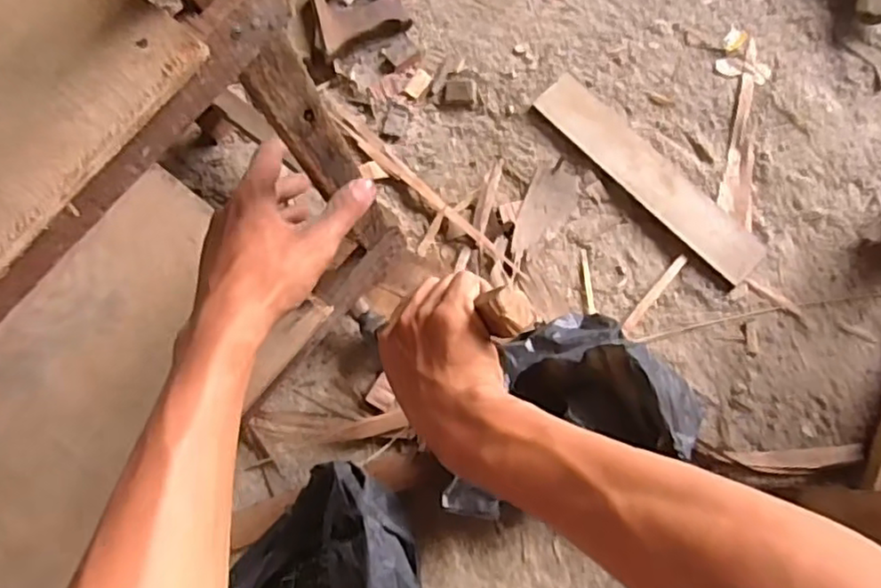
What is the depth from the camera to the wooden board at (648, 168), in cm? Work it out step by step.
Edges: (550, 87), (754, 273)
Physical size across the view ≈ 27.1 cm
Size in pixels = √((754 − 550)² + (273 − 87)²) = 276 px
Focal length ≈ 660 px
Depth = focal length × physical size ÷ size in pixels = 660 × 27.1 ÷ 276 = 64.8 cm
